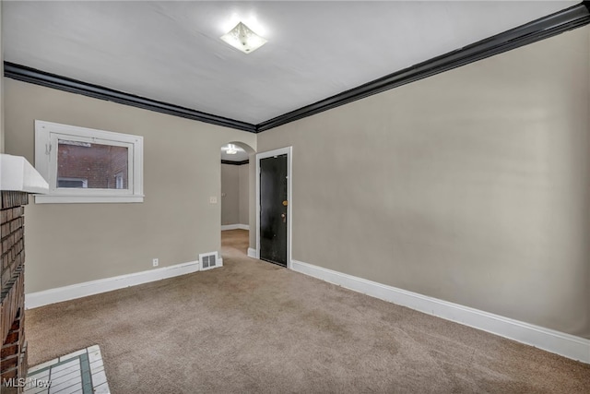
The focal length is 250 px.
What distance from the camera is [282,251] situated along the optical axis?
4.39 m

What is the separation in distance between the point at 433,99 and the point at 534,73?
0.76 m

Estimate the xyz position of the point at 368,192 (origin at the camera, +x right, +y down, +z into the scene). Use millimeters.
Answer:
(928, -58, 3199)

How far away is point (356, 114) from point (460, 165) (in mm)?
1409

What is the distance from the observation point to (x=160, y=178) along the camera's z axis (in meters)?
3.74

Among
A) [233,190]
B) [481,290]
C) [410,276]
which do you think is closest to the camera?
[481,290]

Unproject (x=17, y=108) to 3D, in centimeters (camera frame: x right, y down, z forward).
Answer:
(-295, -94, 270)

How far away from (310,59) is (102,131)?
2746mm

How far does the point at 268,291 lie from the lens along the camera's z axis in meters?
3.26

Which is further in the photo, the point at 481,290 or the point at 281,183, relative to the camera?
the point at 281,183

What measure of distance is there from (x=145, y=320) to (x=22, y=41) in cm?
276

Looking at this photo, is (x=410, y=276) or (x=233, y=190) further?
(x=233, y=190)

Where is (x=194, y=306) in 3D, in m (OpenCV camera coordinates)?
(-1.11, 1.22, 2.81)

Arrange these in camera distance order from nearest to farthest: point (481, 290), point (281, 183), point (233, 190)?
1. point (481, 290)
2. point (281, 183)
3. point (233, 190)

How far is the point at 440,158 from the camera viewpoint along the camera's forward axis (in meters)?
2.58

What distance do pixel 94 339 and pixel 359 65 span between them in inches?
141

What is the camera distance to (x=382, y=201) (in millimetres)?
3055

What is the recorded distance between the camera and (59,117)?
294 cm

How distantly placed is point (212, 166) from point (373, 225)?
2800 millimetres

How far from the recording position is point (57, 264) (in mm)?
2932

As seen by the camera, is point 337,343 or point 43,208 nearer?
point 337,343

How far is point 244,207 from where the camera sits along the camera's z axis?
928 centimetres

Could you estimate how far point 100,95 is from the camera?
318 cm
